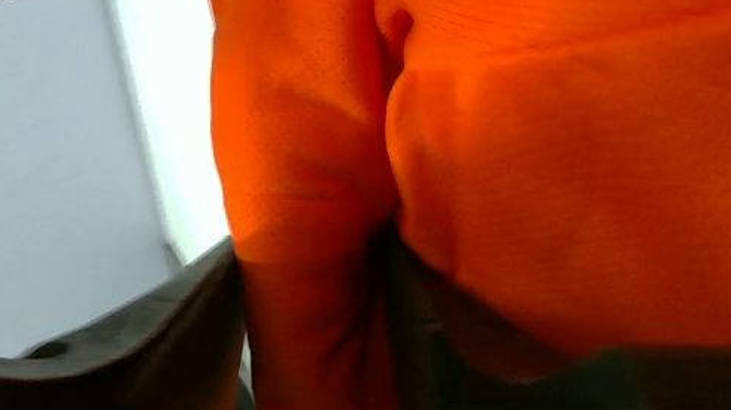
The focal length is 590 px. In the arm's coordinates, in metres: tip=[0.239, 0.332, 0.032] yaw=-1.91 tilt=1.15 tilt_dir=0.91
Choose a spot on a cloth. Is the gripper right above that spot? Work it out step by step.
Cloth: pixel (513, 36)
Going straight down, the gripper lands at: (379, 225)
Error right in the picture ≈ 0.043 m
Error up in the picture ≈ 0.067 m
Picture right, in the arm's axes = (cos(yaw), sin(yaw)) = (cos(-1.91), sin(-1.91)) = (-0.333, -0.943)
Picture up, in the arm's axes = (-sin(yaw), cos(yaw)) = (0.943, -0.333)
Move = error right · picture right + error up · picture up = 0.043 · (-0.333, -0.943) + 0.067 · (0.943, -0.333) = (0.049, -0.063) m
Goal = tip + move = (0.239, 0.332) + (0.049, -0.063) = (0.288, 0.269) m
Length of the move = √(0.049² + (-0.063)²) = 0.080 m
Lined up (within 0.02 m)? 0.080 ≥ 0.02, so no
